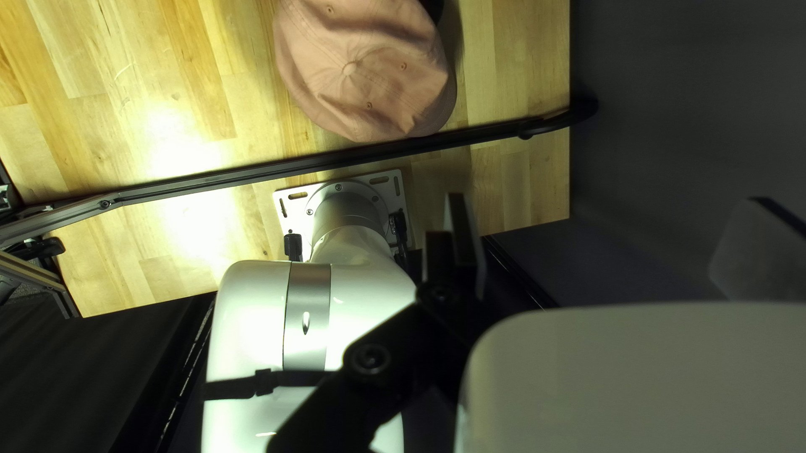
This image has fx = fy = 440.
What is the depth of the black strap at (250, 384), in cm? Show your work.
Real size ≈ 9.7 cm
Opposite edges: (202, 393), (324, 371)
Size in the image = sqrt((324 - 202)^2 + (393 - 371)^2) = 124 px
Depth = focal length * real size / size in the image = 440 * 9.7 / 124 = 34.4 cm
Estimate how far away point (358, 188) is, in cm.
61.1
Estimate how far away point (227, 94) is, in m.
0.58
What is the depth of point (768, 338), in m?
0.07
